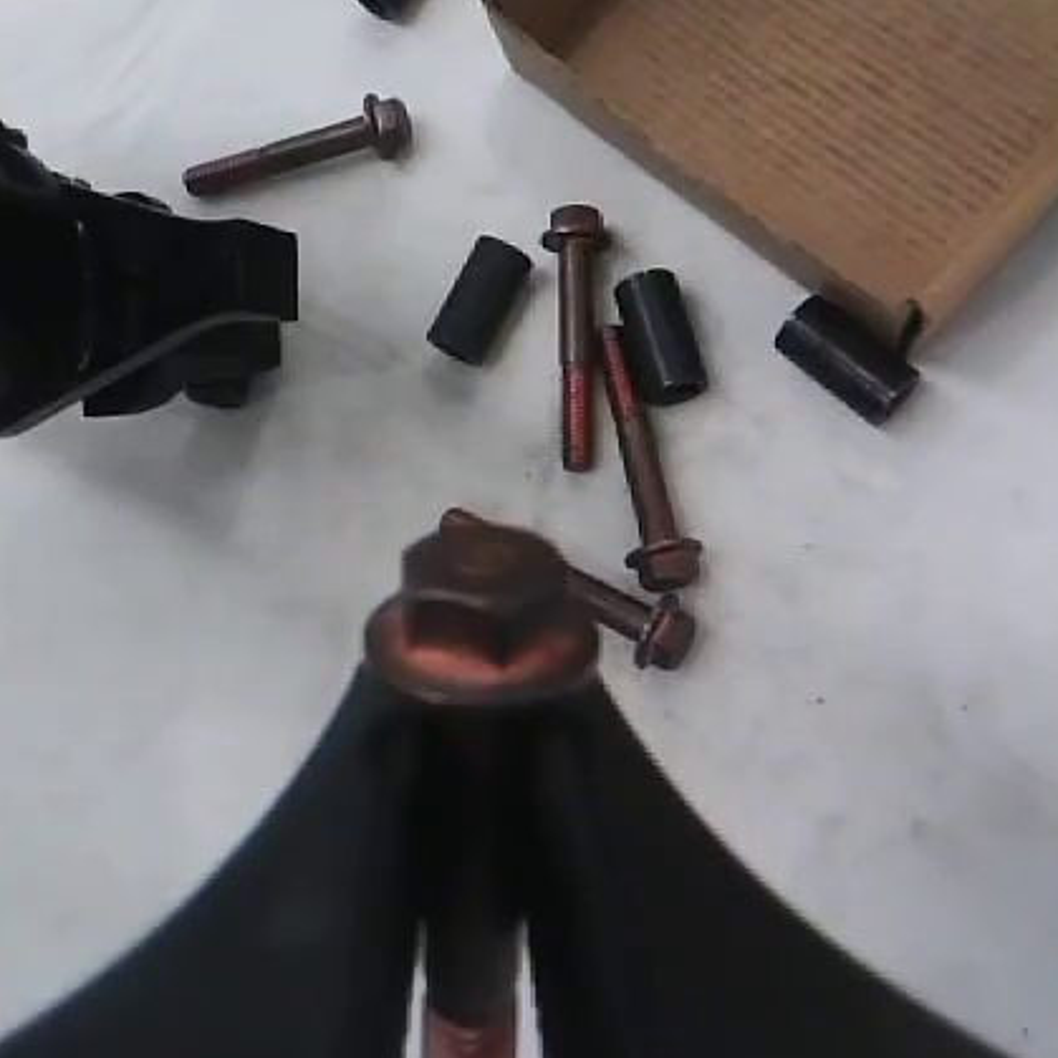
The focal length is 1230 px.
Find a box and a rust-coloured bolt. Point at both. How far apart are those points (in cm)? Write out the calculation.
Box: pixel (872, 56), depth ≈ 35.1 cm
Rust-coloured bolt: pixel (574, 236), depth ≈ 34.6 cm
Gap across the image ≈ 9.9 cm
Depth gap = 35.1 − 34.6 = 0.5 cm
Straight-line distance = √(gap across the image² + depth gap²) = √(9.9² + 0.5²) = 9.9 cm
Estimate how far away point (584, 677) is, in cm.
10.6
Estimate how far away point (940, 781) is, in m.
0.30
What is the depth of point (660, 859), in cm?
8.2
